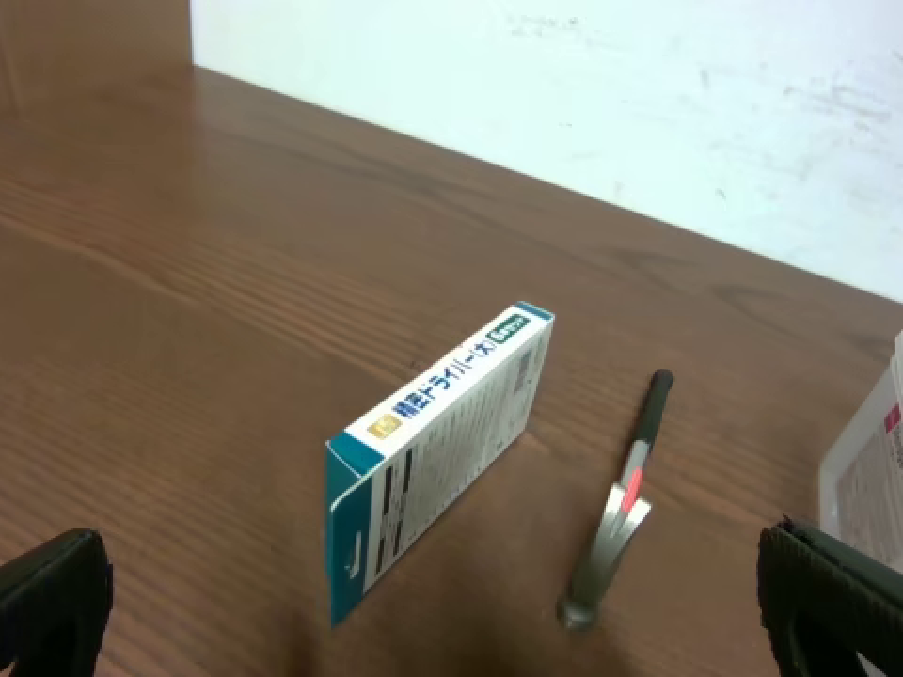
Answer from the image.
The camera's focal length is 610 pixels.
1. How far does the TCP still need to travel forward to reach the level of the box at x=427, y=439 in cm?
approximately 12 cm
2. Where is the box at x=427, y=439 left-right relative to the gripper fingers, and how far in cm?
1 cm to the left
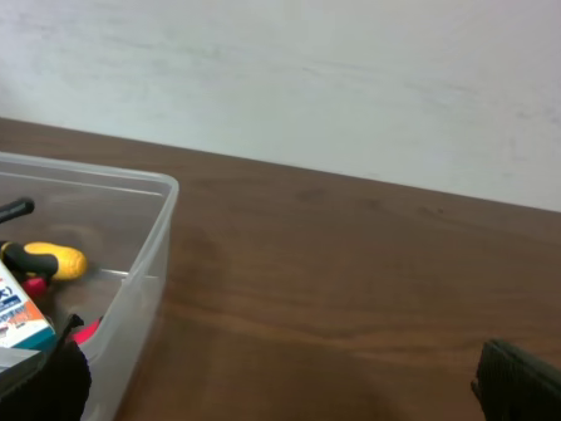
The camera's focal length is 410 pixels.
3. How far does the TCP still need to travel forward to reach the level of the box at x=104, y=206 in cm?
approximately 24 cm
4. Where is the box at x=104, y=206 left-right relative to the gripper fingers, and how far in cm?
14 cm to the left
